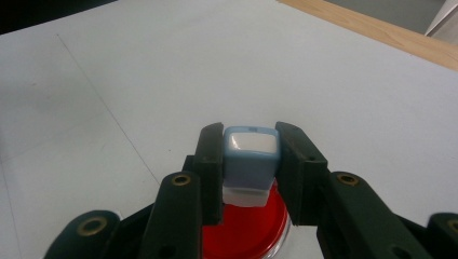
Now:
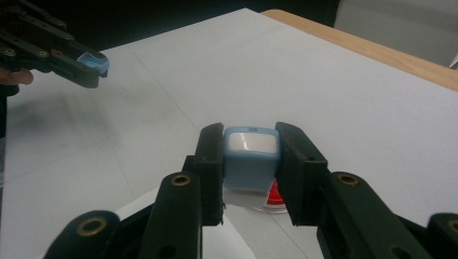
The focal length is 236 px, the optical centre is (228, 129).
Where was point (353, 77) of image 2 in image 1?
[335, 57]
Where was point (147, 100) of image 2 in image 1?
[66, 102]
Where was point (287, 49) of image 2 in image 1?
[254, 22]
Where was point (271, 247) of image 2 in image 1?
out of view
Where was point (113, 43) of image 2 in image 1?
[36, 21]
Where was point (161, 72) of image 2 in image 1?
[90, 60]
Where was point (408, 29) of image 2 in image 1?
out of view
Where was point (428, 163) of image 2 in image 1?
[436, 177]
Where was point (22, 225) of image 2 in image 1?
out of view
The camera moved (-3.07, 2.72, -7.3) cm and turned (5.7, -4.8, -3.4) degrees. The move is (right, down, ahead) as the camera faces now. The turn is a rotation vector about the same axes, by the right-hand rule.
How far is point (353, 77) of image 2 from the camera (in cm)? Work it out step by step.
Same point in image 1: (335, 57)
Lens distortion: small
Without the rotation = (335, 57) rotated by (-5.7, 4.8, 3.4) degrees = (360, 87)
Disparity in y = 87 − 77 = 10 px
Pixels from centre = 87 − 129 = -42 px
Depth = (focal length × move down − pixels from centre × move ahead) / disparity = (236 × 2.72 − (-42) × (-7.3)) / 10 = (641.92 − 306.6) / 10 = 335.32 / 10 = 33.5 cm
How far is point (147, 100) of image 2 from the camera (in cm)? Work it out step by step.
Same point in image 1: (66, 102)
Lens distortion: small
Without the rotation = (66, 102) rotated by (-5.7, 4.8, 3.4) degrees = (96, 118)
Disparity in x = 96 − 147 = -51 px
Pixels from centre = 96 − 228 = -132 px
Depth = (focal length × move right − pixels from centre × move ahead) / disparity = (236 × (-3.07) − (-132) × (-7.3)) / (-51) = (-724.52 − 963.6) / (-51) = -1688.12 / (-51) = 33.1 cm
